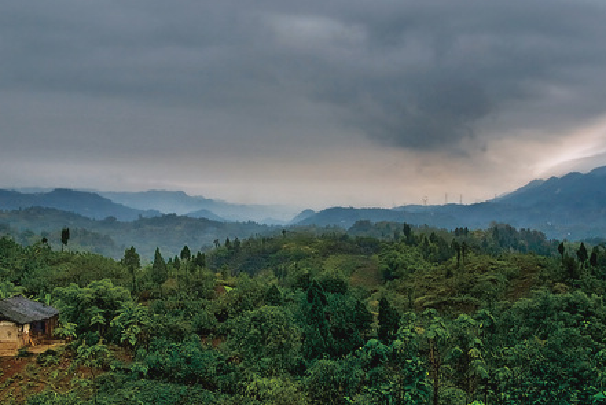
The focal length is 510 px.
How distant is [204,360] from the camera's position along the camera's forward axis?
18.6 metres

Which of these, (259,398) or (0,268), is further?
(0,268)

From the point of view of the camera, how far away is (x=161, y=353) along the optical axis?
766 inches

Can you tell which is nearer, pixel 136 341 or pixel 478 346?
pixel 478 346

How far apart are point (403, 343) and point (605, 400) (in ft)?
8.98

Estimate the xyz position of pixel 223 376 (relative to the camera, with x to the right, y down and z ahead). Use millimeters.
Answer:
(-2756, 6074, 17728)

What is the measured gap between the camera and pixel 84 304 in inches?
1067

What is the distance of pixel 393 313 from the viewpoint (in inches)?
1011

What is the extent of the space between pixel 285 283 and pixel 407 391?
159ft

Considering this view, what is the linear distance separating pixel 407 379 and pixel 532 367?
1.89 m

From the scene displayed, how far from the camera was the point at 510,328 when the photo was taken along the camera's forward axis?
23.9 m

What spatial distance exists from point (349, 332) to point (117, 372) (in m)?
11.4

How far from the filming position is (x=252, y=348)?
68.8 feet

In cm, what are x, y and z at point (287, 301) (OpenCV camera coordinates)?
(-94, 624, 3194)

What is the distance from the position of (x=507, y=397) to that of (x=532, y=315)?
19008 millimetres

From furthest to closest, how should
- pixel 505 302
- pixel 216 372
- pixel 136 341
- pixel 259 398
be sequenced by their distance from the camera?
pixel 505 302
pixel 136 341
pixel 216 372
pixel 259 398

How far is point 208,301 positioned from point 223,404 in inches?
788

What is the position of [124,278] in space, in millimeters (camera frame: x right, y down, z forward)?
(-13675, 5848, 39148)

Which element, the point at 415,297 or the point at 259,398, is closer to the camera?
the point at 259,398

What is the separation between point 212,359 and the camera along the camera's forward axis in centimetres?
1881

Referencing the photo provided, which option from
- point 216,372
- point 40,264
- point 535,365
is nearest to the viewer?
point 535,365

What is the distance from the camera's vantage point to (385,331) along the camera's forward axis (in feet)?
66.9

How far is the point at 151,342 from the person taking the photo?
71.7ft
